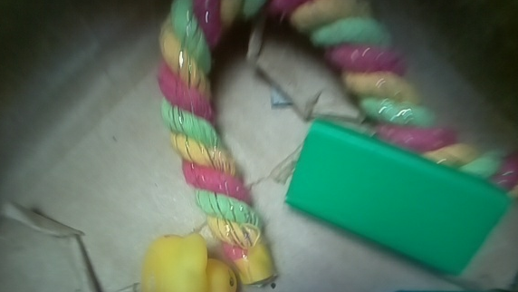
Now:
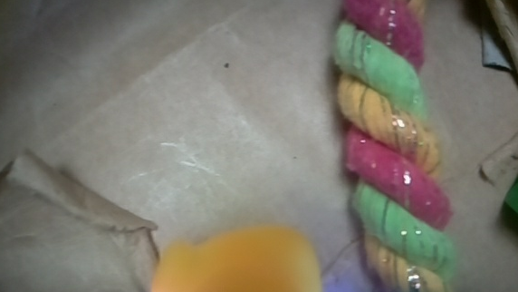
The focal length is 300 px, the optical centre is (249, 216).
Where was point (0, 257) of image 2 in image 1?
[7, 260]
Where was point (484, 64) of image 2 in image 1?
[272, 106]
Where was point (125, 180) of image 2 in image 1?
[67, 210]
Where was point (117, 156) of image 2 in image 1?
[62, 197]
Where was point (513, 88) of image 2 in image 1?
[295, 117]
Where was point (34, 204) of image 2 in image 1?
[22, 229]
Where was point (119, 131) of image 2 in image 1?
[62, 183]
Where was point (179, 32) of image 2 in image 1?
[88, 122]
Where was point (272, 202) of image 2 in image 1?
[144, 212]
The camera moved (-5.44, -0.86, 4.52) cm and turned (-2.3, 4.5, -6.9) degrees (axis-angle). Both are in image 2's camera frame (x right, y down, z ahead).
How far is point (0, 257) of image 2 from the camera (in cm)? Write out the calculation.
Same point in image 1: (7, 260)
Lens distortion: too large to triangulate
Estimated depth ≈ 6.5 cm
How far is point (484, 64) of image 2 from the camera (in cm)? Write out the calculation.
Same point in image 1: (272, 106)
Lens distortion: too large to triangulate
Estimated depth ≈ 6.9 cm
